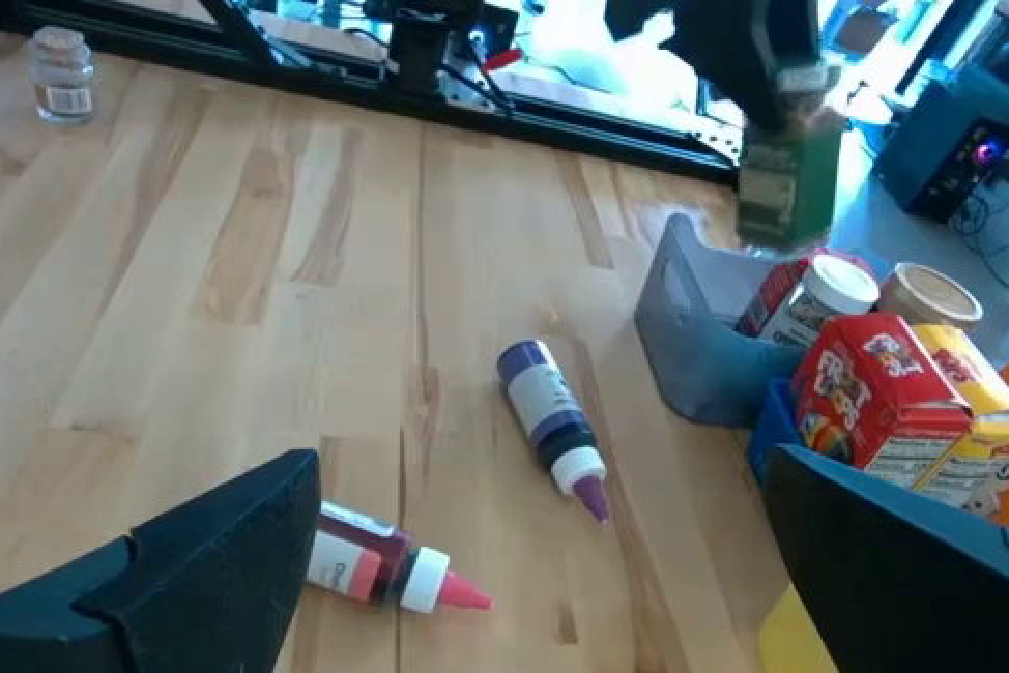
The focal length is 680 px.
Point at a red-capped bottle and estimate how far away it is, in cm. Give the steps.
Position in the image: (371, 566)
Edge pixels: (391, 601), (412, 538)
Apparent span = sqrt((412 - 391)^2 + (601 - 538)^2) = 66 px
Actual span: about 2.8 cm
Depth = focal length * actual span / apparent span = 680 * 2.8 / 66 = 28.8 cm
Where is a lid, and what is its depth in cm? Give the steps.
Position in the image: (842, 286)
Edge pixels: (810, 266), (872, 304)
Apparent span = sqrt((872 - 810)^2 + (304 - 266)^2) = 73 px
Actual span: about 4.2 cm
Depth = focal length * actual span / apparent span = 680 * 4.2 / 73 = 39.1 cm
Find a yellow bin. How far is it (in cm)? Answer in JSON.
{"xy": [786, 638], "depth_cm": 32.4}
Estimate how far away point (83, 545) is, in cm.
29.5
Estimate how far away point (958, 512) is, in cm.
8.0
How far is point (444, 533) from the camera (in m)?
0.346
